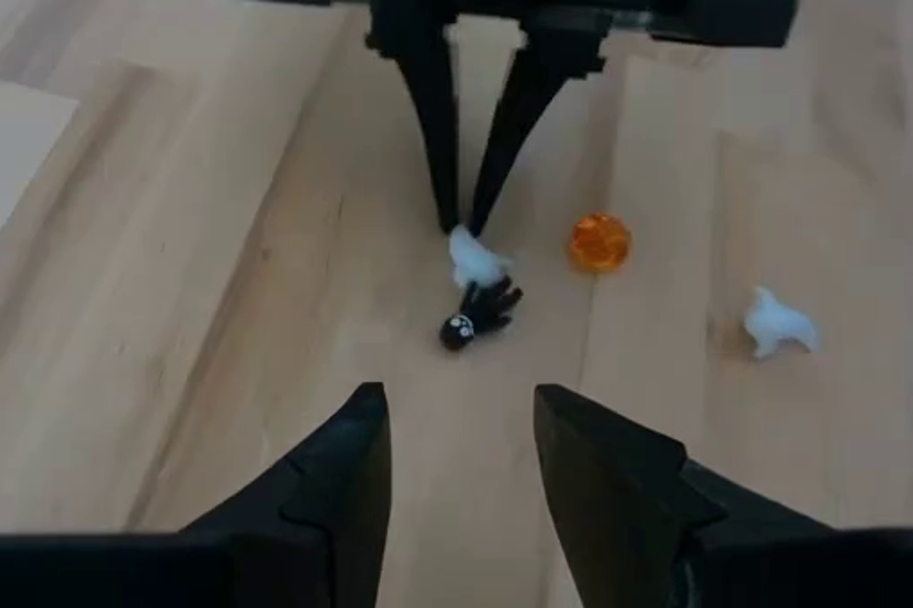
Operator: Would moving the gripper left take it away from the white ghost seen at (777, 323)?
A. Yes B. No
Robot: A.
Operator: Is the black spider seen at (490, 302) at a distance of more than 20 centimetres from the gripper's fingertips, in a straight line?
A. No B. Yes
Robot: A.
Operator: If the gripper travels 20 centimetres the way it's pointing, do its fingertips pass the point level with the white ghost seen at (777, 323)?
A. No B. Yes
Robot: B.
